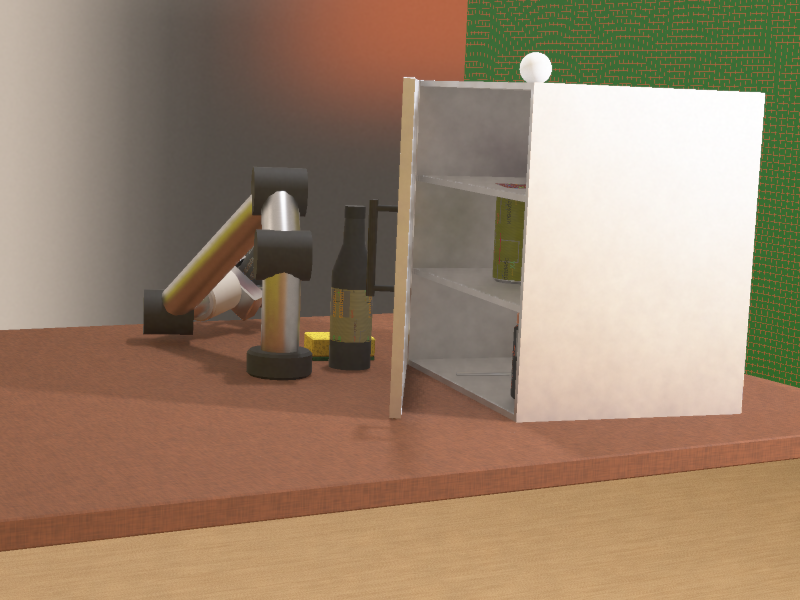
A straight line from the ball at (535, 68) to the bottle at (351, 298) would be 0.41m long.
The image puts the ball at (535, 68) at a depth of 2.01m.
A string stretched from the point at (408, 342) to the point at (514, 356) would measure 0.31m.
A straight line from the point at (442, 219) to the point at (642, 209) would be 0.40m long.
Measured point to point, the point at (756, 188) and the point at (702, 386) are 0.26m apart.
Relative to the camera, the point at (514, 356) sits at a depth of 1.92m.
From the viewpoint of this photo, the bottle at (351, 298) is 2.12m away.
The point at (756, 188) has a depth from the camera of 1.91m.
